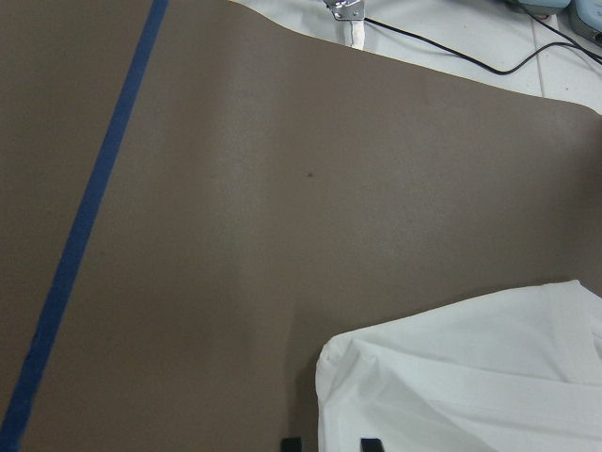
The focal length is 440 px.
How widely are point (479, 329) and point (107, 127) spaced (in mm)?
253

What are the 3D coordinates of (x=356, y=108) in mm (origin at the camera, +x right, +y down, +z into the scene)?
(39, -84, 309)

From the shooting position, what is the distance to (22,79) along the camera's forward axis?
259 mm

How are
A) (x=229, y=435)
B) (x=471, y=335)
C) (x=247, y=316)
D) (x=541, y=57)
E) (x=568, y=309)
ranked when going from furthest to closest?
1. (x=541, y=57)
2. (x=568, y=309)
3. (x=471, y=335)
4. (x=247, y=316)
5. (x=229, y=435)

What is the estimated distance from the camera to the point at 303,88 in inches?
11.99

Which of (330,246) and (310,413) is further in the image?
(330,246)

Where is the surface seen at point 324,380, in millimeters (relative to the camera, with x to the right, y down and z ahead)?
(12, 81, 232)

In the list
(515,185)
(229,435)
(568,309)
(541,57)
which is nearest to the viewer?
(229,435)

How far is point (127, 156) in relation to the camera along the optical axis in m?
0.255

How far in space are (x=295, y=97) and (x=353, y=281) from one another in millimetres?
133

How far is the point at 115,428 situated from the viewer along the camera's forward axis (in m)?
0.202

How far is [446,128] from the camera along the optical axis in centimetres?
32.0

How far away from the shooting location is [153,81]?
27.9 centimetres

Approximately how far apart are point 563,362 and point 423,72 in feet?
0.738

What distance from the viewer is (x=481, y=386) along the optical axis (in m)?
0.251

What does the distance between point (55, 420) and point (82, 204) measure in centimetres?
10.9

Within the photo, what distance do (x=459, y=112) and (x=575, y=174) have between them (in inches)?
3.96

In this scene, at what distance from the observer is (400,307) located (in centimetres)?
25.8

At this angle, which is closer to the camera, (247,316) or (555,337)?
(247,316)

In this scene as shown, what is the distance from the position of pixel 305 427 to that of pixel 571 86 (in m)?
0.527

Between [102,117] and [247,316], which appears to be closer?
[247,316]

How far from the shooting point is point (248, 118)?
0.935 ft

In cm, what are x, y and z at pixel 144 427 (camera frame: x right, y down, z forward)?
(-7.4, 9.4, 20.5)
